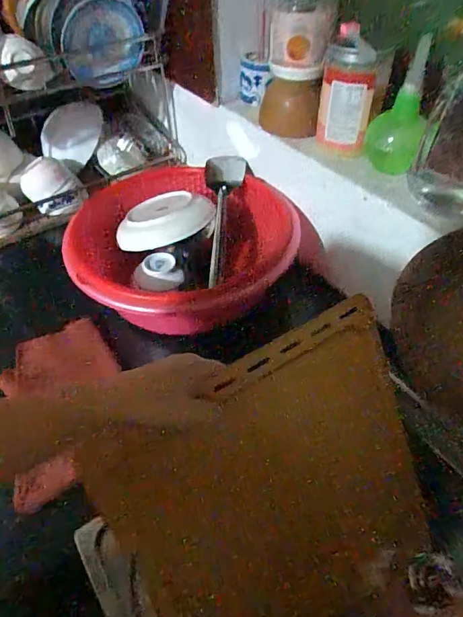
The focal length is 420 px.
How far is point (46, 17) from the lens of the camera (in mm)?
693

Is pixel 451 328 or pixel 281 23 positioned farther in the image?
pixel 281 23

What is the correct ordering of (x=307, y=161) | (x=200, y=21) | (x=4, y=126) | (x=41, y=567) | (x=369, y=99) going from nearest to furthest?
(x=41, y=567) < (x=369, y=99) < (x=307, y=161) < (x=200, y=21) < (x=4, y=126)

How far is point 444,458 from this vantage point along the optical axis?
1.622 feet

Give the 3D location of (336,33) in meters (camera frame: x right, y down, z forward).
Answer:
(0.150, -0.393, 0.602)

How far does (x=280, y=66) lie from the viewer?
652 millimetres

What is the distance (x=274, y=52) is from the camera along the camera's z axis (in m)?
0.642

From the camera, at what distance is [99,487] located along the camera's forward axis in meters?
0.505

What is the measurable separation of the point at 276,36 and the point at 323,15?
2.92 inches

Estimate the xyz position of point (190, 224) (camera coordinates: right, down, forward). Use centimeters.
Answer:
(-6.8, -14.1, 70.4)

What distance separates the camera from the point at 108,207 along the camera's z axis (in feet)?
2.574

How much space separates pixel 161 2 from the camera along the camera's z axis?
708 mm

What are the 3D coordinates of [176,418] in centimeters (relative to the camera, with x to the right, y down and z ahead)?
(-7.0, 14.0, 53.6)

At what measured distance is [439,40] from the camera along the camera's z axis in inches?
19.99

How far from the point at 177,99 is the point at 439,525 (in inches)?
34.32

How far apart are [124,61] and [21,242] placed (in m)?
0.411

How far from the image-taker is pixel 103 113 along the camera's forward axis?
99.0cm

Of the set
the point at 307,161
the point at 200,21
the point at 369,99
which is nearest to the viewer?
the point at 369,99

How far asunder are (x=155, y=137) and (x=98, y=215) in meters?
0.351

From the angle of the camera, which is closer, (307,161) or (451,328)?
(451,328)

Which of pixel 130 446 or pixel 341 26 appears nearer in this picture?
pixel 130 446

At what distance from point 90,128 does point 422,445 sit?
917 mm

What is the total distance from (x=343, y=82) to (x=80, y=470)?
0.618 metres
